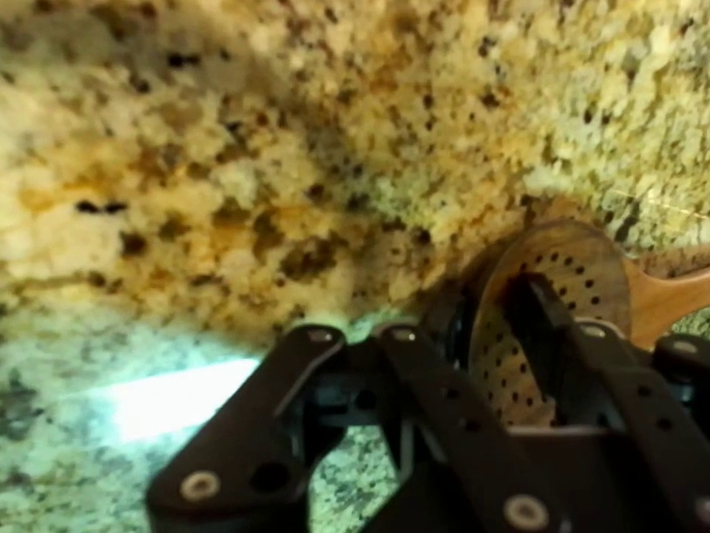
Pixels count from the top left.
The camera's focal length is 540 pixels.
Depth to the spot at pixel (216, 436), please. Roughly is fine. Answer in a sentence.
The spot at pixel (216, 436) lies at roughly 0.09 m from the camera.
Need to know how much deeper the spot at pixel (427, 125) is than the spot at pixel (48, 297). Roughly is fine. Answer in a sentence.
Relative to the spot at pixel (48, 297), the spot at pixel (427, 125) is further back by 0.03 m.
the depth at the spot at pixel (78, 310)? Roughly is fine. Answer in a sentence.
The spot at pixel (78, 310) is at a depth of 0.12 m.
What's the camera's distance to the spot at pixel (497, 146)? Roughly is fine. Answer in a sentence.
The spot at pixel (497, 146) appears at a camera distance of 0.15 m.
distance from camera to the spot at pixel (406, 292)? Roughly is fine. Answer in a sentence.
The spot at pixel (406, 292) appears at a camera distance of 0.16 m.
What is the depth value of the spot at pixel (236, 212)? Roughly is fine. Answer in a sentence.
From the viewpoint of this photo, the spot at pixel (236, 212) is 0.13 m away.
